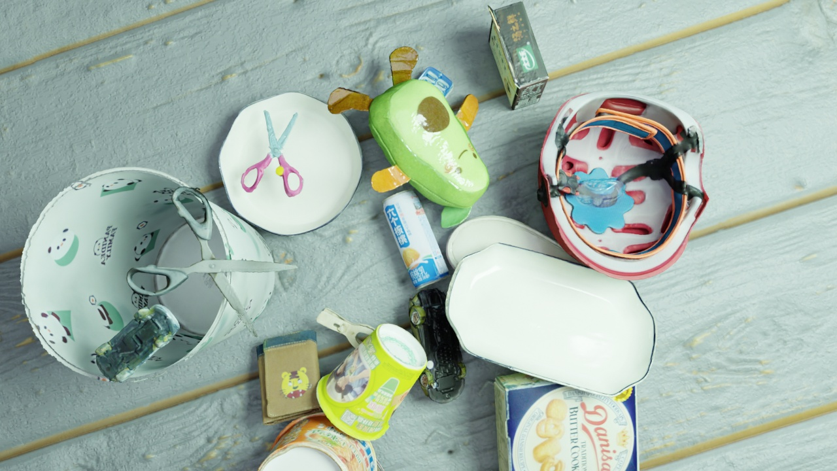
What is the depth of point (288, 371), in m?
0.811
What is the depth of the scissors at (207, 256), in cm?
62.3
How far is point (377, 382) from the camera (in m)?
0.731
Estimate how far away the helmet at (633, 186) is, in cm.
78.9
